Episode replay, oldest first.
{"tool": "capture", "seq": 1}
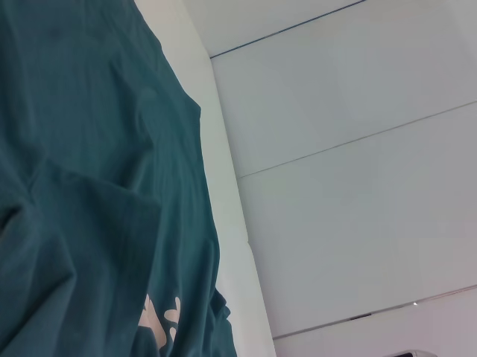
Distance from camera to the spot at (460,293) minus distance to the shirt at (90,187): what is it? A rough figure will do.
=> Around 57cm.
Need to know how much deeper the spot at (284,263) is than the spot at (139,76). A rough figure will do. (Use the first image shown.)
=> Around 43cm.
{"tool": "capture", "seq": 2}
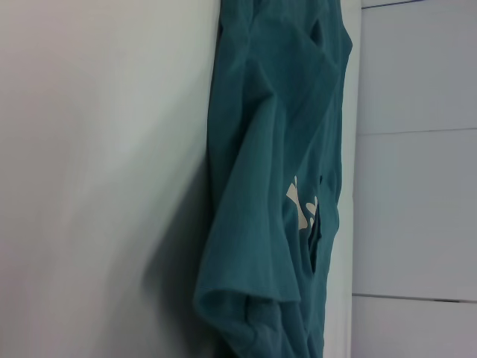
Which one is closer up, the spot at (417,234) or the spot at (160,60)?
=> The spot at (160,60).
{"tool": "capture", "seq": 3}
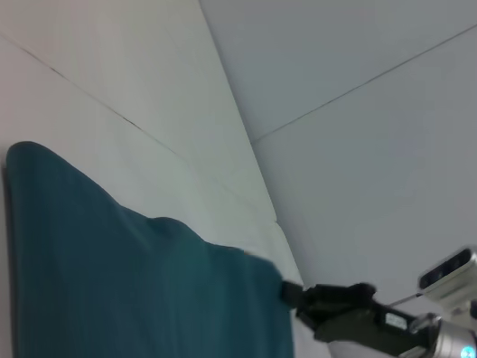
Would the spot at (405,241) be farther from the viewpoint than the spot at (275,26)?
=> No.
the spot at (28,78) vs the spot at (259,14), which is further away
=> The spot at (259,14).
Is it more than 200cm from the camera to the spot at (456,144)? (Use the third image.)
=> No.
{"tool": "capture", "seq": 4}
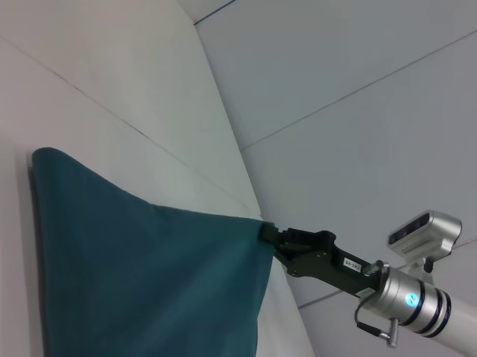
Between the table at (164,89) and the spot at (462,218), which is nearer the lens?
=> The table at (164,89).
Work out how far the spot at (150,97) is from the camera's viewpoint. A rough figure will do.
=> Around 66cm.
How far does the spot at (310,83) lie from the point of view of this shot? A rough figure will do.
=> Around 105cm.
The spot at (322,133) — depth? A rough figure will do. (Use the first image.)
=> Around 110cm.
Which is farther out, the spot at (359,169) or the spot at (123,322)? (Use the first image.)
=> The spot at (359,169).
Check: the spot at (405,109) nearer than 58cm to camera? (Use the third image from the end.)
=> No.
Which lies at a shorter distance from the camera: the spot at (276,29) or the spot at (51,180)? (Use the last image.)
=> The spot at (51,180).
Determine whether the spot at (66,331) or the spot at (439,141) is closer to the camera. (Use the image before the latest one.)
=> The spot at (66,331).
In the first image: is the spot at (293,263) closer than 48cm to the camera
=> No.
